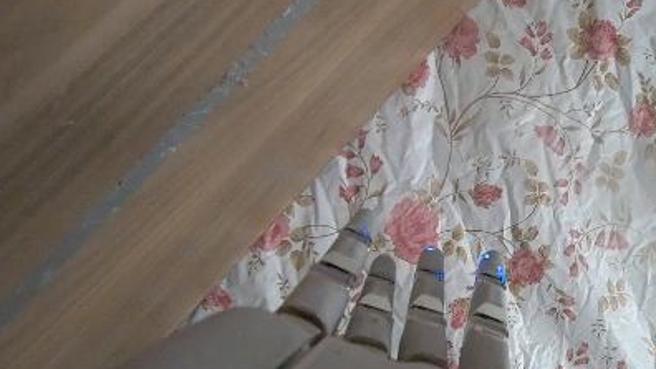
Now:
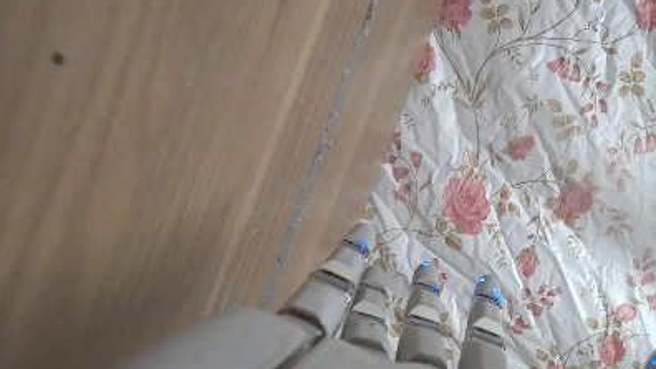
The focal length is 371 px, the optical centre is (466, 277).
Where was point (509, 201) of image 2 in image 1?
[459, 243]
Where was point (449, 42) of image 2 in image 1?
[447, 68]
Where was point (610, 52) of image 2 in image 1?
[597, 140]
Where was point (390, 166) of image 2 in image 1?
[345, 160]
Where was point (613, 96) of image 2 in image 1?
[589, 182]
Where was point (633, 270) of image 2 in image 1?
[564, 361]
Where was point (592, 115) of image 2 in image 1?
[564, 191]
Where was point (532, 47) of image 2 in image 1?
[525, 105]
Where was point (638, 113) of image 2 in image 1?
[609, 207]
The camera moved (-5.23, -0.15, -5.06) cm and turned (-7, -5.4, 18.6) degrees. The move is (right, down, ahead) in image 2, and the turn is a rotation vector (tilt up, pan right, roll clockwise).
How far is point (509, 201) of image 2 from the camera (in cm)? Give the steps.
Match in image 1: (459, 243)
Lens distortion: small
With the camera's turn undone = (459, 243) rotated by (7, 5.4, -18.6) degrees = (476, 196)
Parallax in x = 476 - 509 = -33 px
Pixels from centre = 476 - 466 = 10 px
Depth = (focal length · move right - pixels from centre · move ahead) / parallax = (371 · (-5.23) - 10 · (-5.06)) / (-33) = (-1940.33 - (-50.6)) / (-33) = -1889.73 / (-33) = 57.3 cm
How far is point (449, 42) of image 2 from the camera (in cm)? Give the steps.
Match in image 1: (447, 68)
Lens distortion: small, but non-square pixels can throw off triangulation
Depth by eye ≈ 55.0 cm
